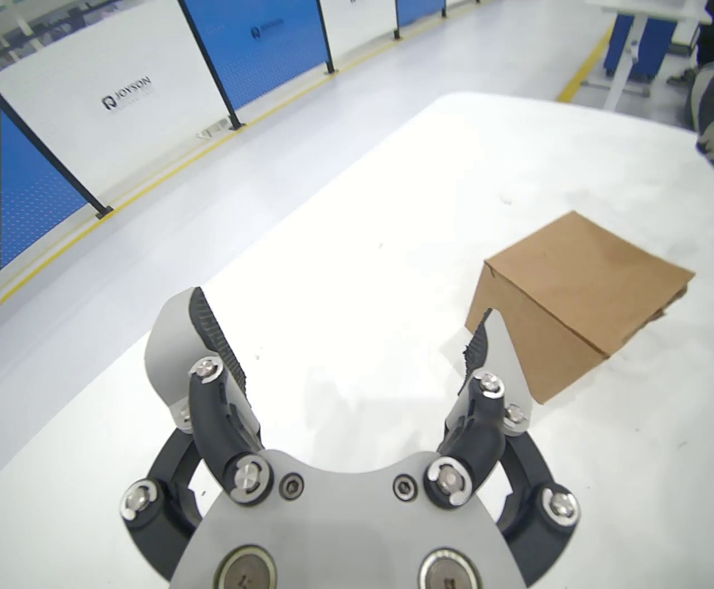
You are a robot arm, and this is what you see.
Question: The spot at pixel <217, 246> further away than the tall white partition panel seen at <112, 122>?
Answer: No

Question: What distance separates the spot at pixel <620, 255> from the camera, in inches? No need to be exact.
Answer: 6 inches

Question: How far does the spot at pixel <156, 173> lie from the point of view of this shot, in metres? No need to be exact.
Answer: 2.24 metres

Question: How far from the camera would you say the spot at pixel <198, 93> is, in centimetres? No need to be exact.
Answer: 221 centimetres

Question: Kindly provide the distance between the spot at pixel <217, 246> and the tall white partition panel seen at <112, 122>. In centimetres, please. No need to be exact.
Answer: 152 centimetres

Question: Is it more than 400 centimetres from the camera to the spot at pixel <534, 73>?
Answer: No

